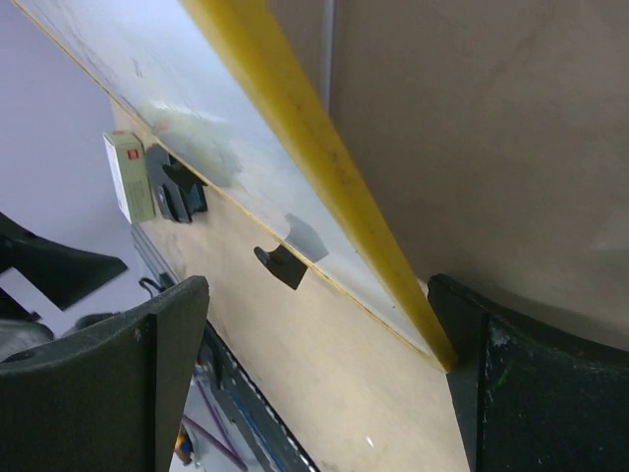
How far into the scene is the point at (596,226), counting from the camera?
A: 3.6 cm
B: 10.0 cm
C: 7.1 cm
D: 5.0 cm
B

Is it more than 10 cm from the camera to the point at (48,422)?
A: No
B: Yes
A

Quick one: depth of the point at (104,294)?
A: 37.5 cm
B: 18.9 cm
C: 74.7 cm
C

